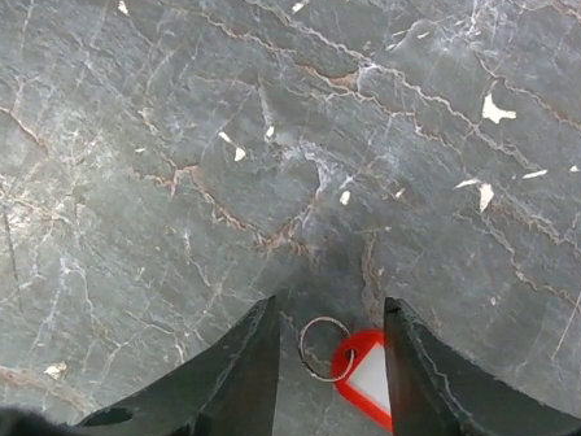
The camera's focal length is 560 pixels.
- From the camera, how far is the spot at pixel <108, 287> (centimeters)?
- 15.0 cm
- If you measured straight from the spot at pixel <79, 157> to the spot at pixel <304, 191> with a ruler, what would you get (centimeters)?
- 5.9 cm
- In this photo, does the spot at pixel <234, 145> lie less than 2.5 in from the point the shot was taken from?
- no
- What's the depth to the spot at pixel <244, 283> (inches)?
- 6.1 in
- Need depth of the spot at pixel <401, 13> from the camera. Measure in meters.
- 0.158 m
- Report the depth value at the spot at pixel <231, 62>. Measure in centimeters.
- 15.3 cm
